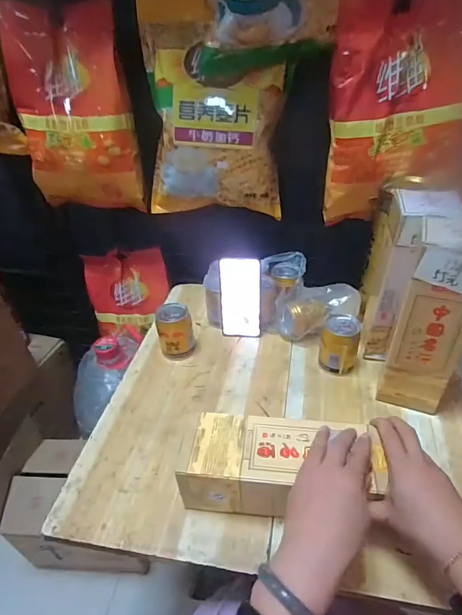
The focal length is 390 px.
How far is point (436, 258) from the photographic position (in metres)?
0.466

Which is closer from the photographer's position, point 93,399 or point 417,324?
point 417,324

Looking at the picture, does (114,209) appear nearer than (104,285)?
Yes

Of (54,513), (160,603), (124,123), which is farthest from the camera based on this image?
(160,603)

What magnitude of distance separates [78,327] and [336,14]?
0.964 m

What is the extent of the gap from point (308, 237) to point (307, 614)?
747mm

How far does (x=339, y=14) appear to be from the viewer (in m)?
0.607

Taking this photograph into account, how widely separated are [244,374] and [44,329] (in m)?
0.706

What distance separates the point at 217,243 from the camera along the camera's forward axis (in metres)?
0.954

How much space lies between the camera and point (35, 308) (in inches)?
42.80

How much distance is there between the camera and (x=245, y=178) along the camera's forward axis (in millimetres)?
767

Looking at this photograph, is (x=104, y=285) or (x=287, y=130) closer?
(x=287, y=130)

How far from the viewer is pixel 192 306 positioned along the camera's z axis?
86.7 cm

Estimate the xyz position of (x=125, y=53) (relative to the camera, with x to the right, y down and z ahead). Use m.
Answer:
(-0.185, -0.446, 0.716)

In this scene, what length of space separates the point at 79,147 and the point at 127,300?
0.380m

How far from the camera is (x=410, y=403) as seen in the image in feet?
1.976

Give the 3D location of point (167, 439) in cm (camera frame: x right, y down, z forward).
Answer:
(-9.6, 20.3, 58.4)

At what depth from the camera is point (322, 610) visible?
285 millimetres

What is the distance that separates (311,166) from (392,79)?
0.227m

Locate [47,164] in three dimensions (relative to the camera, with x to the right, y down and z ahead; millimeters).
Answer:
(-371, -287, 812)

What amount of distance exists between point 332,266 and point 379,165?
0.256 metres

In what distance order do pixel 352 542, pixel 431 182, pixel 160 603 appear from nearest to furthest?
pixel 352 542
pixel 160 603
pixel 431 182

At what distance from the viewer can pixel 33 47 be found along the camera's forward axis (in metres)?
0.729
